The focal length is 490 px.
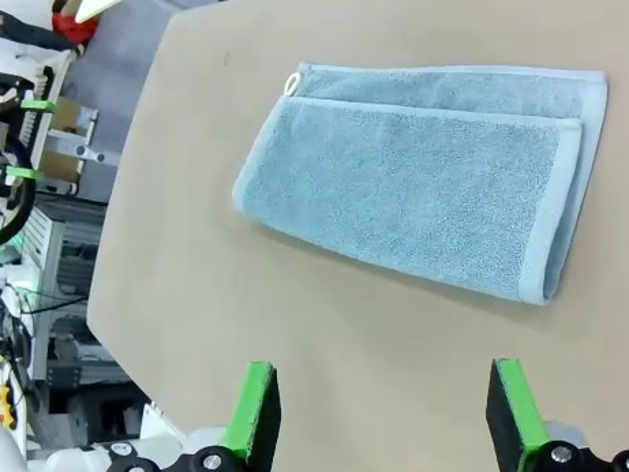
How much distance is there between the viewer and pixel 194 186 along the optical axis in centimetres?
66.5

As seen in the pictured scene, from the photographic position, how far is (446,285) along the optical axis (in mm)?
391

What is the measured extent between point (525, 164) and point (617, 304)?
12.8 centimetres

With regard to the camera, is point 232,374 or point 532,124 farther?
point 232,374

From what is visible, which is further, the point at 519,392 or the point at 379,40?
the point at 379,40

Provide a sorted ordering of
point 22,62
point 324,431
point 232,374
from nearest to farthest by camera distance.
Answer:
point 324,431
point 232,374
point 22,62

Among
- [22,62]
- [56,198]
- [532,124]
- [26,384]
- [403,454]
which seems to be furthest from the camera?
[22,62]

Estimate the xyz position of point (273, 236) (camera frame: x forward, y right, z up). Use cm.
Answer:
(54.0, -4.5, -0.1)

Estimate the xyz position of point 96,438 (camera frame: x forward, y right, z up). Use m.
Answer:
(1.858, -0.954, -0.845)

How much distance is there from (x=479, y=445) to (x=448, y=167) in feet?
0.75

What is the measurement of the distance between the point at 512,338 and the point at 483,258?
0.07 meters

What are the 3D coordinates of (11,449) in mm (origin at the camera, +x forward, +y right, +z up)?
(621, -483, -321)

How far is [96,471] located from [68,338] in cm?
159.8

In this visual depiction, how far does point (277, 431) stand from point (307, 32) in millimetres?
523

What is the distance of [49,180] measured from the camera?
10.587 ft

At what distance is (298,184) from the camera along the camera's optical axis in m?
0.52

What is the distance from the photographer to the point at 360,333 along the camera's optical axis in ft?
1.45

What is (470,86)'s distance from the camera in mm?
401

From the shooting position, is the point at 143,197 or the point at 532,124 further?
the point at 143,197

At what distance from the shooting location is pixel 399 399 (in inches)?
15.83

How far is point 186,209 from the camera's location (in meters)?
0.67

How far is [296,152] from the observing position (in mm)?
531

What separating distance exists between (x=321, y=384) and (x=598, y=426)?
0.852 ft
